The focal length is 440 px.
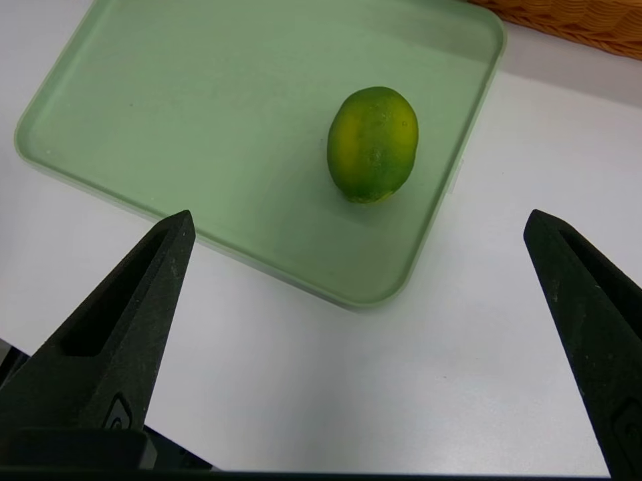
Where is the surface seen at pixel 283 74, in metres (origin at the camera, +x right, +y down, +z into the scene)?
(-0.033, -0.146, 0.382)

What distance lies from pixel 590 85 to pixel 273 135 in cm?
25.6

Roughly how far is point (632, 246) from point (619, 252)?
10mm

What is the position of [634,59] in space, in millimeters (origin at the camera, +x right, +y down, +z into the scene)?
(245, -142, 338)

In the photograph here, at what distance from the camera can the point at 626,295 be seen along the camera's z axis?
8.7cm

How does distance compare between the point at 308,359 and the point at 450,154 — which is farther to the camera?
the point at 450,154

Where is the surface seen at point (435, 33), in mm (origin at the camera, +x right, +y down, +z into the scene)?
(97, -176, 369)

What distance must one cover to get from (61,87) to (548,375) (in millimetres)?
485

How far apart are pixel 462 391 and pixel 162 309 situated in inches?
10.01

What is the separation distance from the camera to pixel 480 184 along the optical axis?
0.33 m

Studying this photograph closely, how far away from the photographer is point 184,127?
38.3cm

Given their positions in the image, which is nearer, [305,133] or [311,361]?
[311,361]

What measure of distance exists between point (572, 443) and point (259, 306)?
0.23 metres

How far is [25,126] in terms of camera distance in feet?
1.33

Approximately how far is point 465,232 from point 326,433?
177 millimetres

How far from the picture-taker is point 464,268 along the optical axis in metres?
0.32

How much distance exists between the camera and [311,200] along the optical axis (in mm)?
347

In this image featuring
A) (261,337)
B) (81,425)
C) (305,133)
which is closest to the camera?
(81,425)

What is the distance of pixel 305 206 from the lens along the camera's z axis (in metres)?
0.35

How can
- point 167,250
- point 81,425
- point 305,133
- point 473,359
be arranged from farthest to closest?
point 305,133 → point 473,359 → point 167,250 → point 81,425

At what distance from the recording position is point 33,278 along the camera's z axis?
0.37 metres

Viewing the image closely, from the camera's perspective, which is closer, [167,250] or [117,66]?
[167,250]

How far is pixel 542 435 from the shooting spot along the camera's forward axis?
28.1 cm
